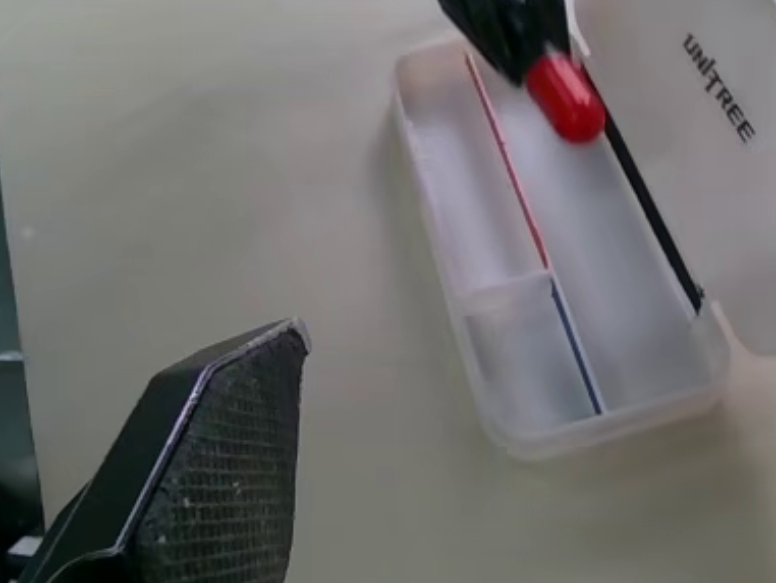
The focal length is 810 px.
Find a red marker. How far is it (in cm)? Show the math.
Position in the image: (559, 84)
Edges: (539, 60), (596, 137)
Size in pixels = sqrt((596 - 539)**2 + (137 - 60)**2) = 96 px
Physical size ~ 3.2 cm
Depth = focal length * physical size / size in pixels = 810 * 3.2 / 96 = 27.0 cm
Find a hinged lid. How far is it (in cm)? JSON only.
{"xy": [762, 149], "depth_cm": 24.8}
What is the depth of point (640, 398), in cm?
27.5
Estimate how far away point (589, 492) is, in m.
0.26
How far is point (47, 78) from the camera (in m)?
0.35
